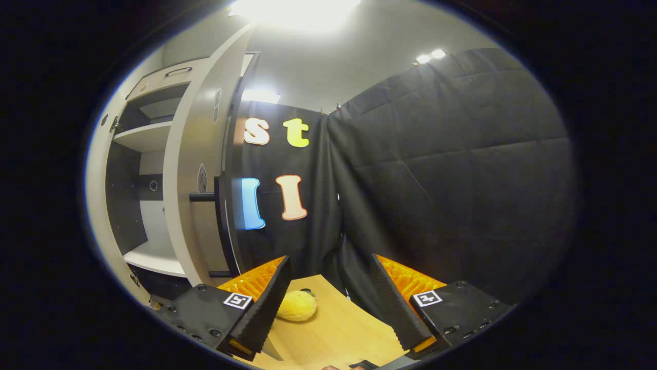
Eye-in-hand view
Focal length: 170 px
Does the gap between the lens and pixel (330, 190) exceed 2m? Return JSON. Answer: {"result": false}
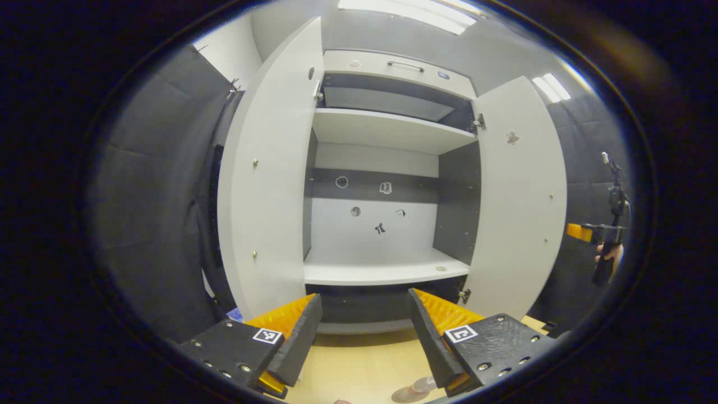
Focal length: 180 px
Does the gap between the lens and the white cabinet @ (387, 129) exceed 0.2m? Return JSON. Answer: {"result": true}
